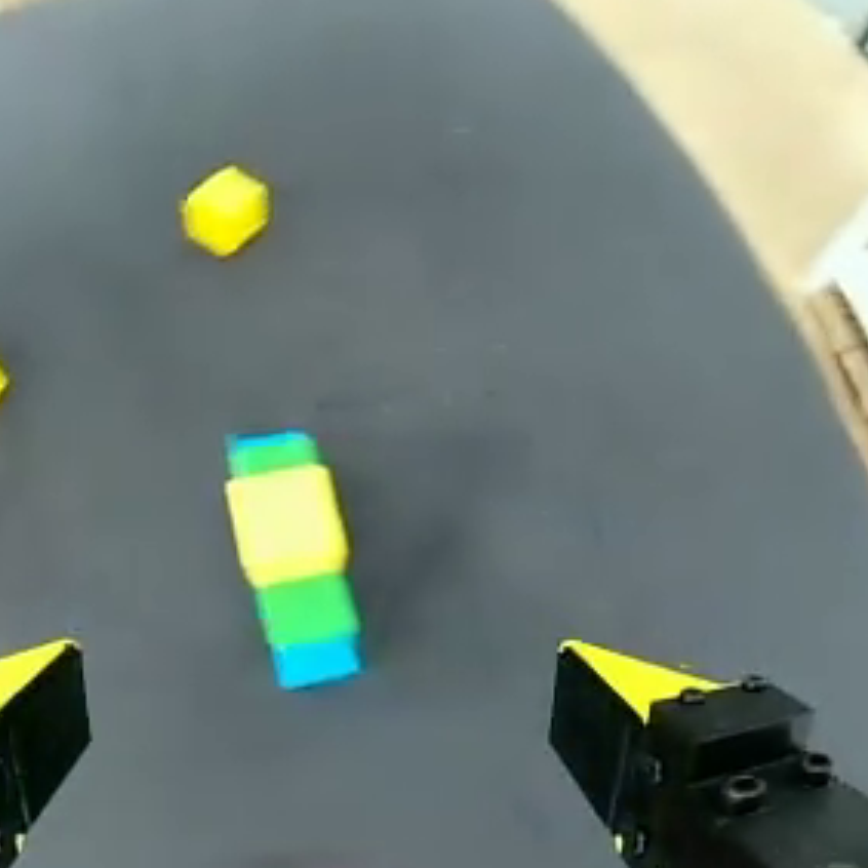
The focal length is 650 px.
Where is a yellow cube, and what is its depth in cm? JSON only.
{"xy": [223, 213], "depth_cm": 33.6}
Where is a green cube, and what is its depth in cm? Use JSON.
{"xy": [300, 614], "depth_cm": 22.4}
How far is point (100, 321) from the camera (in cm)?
33.9
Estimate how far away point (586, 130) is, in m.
0.423
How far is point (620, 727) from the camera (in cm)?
8.1
